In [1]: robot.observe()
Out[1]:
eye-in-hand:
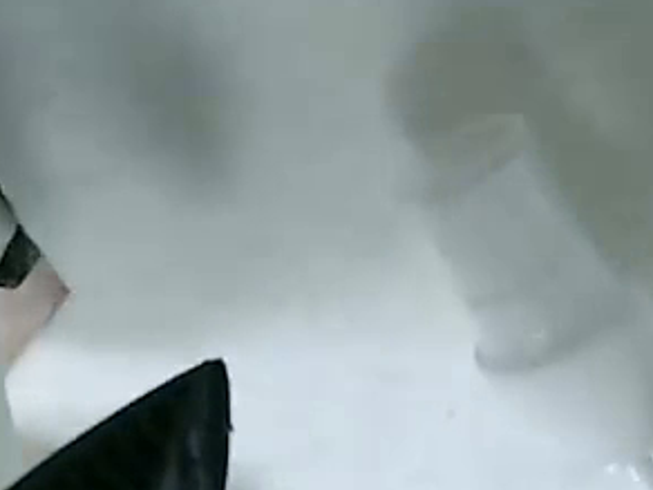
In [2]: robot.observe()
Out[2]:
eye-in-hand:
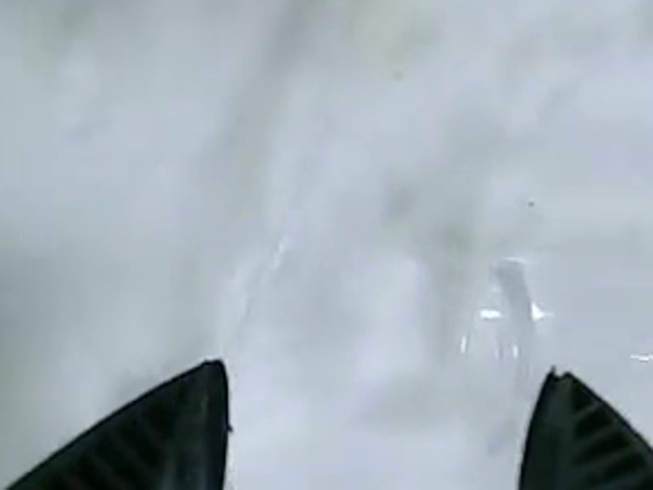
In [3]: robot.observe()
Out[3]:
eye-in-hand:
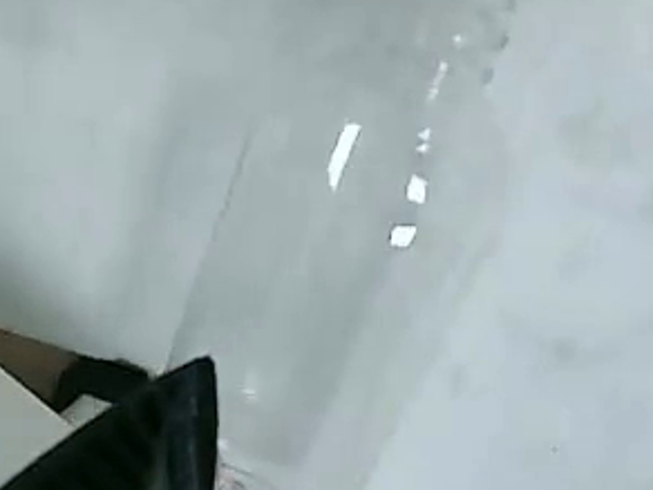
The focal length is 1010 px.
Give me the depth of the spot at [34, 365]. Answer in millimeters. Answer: 199 mm
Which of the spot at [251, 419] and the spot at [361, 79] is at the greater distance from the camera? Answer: The spot at [251, 419]
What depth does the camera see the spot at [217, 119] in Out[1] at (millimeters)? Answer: 135 mm
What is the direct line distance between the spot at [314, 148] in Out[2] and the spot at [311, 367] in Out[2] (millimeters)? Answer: 42 mm
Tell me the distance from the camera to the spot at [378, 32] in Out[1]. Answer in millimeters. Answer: 130 mm
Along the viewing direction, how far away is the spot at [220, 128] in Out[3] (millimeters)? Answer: 179 mm
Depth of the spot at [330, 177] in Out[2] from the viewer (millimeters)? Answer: 188 mm
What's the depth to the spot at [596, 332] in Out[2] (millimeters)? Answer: 201 mm
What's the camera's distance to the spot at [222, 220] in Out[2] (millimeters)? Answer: 186 mm
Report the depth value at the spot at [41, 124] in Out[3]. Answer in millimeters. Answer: 180 mm
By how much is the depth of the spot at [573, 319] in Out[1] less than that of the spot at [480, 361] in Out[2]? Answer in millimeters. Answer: 59 mm
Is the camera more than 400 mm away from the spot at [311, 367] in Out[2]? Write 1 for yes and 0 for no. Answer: 0
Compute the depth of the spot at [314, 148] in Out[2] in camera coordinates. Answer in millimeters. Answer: 187 mm
